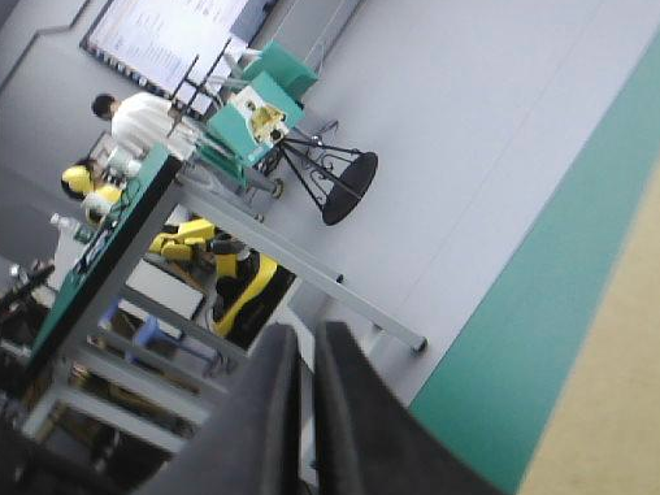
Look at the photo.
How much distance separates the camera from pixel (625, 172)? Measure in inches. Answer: 24.0
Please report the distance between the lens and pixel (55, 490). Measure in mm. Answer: 1683
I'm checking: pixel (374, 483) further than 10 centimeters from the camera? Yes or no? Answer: no
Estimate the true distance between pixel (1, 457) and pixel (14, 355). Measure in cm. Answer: 63.4
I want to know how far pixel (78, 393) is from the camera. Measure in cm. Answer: 226.9
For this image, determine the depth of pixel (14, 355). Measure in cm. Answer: 226.7
